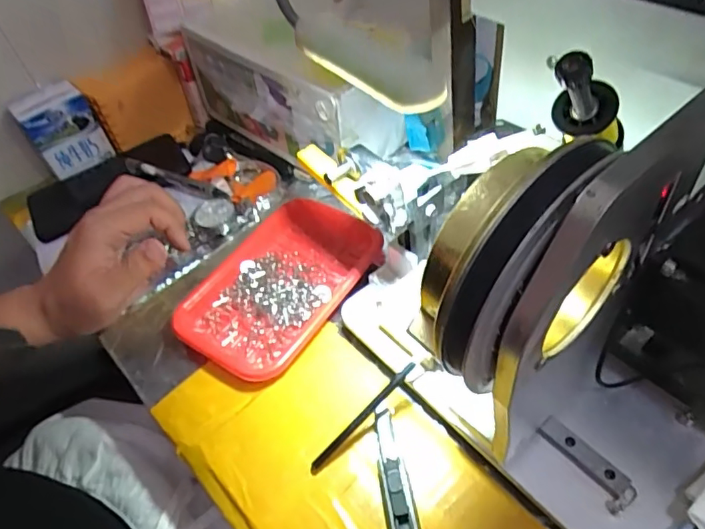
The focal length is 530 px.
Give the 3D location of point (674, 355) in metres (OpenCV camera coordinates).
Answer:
(0.203, 0.058, 0.330)

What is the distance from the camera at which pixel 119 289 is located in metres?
0.40

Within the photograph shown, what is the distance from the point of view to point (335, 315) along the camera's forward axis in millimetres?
414

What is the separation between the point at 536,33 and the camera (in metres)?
0.33

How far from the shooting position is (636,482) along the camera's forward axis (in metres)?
0.29

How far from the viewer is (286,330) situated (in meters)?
0.41

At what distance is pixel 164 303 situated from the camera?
0.46m

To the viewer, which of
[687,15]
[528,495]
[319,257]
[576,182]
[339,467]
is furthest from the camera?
[319,257]

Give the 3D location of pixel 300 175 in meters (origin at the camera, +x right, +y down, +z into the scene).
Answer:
(-0.057, -0.097, 0.569)

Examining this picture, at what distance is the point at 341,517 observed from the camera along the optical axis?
31.7 cm

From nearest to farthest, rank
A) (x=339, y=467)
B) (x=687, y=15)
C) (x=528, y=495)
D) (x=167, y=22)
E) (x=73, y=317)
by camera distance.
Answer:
(x=687, y=15)
(x=528, y=495)
(x=339, y=467)
(x=73, y=317)
(x=167, y=22)

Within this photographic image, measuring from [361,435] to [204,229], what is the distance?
26.5 centimetres

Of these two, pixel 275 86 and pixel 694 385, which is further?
pixel 275 86

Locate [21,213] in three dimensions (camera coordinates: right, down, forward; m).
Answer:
(-0.352, -0.054, 0.563)

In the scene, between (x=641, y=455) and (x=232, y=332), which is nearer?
(x=641, y=455)

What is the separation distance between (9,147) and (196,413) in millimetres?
406

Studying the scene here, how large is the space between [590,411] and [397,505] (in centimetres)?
12.9

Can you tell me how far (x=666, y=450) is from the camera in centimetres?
30.3

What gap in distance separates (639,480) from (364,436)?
0.16 meters

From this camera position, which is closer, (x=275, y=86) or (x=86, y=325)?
(x=86, y=325)

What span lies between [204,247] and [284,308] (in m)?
0.14

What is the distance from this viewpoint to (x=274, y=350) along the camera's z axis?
1.330 ft

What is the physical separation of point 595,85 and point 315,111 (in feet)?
0.91
